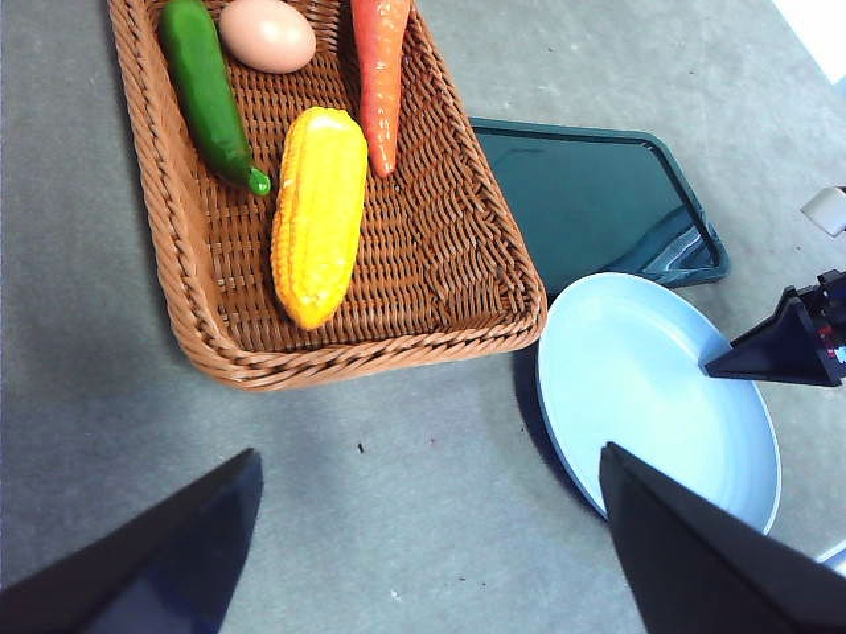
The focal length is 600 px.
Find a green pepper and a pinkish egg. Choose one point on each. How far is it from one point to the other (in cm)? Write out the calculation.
Green pepper: at (187, 27), depth ≈ 33.9 cm
Pinkish egg: at (269, 36), depth ≈ 36.6 cm
Offset in the image plane ≈ 3.9 cm
Depth offset = 36.6 - 33.9 = 2.7 cm
Distance = √(offset in the image plane² + depth offset²) = √(3.9² + 2.7²) = 4.7 cm
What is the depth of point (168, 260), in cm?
25.1
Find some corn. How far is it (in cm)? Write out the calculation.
Pixel: (324, 157)
Opposite edges: (277, 212), (359, 224)
Size in the image = √((359 - 277)² + (224 - 212)²) = 83 px
True size ≈ 4.2 cm
Distance from the camera = focal length · true size / size in the image = 600 · 4.2 / 83 = 30.4 cm
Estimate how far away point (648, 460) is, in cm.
40.1
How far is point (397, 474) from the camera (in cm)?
31.9
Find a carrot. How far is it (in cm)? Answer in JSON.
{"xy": [380, 20], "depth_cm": 38.3}
